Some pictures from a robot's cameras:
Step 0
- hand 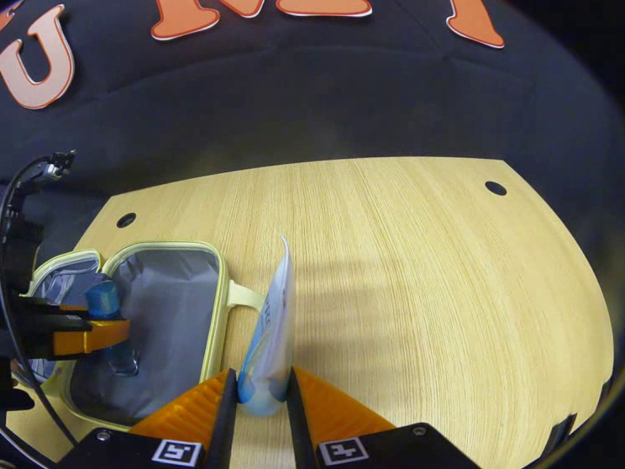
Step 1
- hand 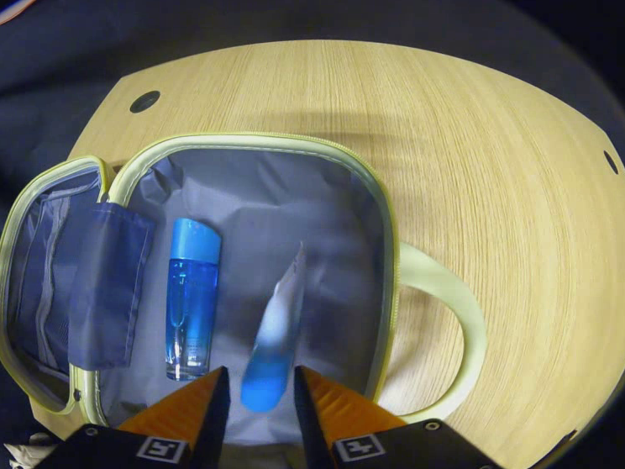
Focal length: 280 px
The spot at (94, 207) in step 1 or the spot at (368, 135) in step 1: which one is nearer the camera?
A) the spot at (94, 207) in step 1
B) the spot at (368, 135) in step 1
A

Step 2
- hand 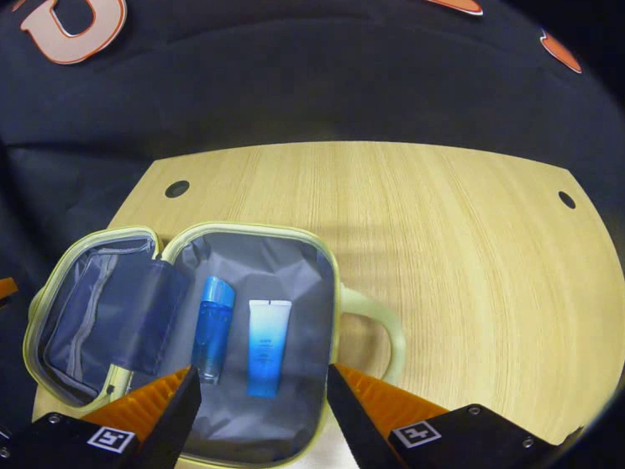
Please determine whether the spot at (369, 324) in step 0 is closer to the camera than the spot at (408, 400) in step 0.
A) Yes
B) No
B

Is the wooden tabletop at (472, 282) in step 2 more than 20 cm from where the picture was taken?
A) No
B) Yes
B

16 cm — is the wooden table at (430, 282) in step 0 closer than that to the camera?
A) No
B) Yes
A

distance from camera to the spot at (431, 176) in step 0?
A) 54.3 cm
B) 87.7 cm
A

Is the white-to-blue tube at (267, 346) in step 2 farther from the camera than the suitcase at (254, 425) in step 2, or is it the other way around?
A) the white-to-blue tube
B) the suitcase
A

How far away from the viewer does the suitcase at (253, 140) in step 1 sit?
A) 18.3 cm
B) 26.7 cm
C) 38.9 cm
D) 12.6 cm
A

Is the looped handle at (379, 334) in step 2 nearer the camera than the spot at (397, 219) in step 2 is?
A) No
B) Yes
B

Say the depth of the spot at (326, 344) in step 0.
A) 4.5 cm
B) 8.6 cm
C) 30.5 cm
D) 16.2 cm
C

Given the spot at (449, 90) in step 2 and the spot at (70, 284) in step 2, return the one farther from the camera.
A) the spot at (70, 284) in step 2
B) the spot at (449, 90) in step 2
B

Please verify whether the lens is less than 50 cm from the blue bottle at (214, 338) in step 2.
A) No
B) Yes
B

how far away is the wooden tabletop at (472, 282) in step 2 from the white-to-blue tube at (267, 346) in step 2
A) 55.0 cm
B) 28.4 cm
B

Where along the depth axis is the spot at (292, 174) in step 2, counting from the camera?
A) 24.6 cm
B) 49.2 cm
B

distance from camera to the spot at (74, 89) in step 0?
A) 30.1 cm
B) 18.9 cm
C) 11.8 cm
A

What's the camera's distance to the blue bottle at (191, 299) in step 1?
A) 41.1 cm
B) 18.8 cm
B

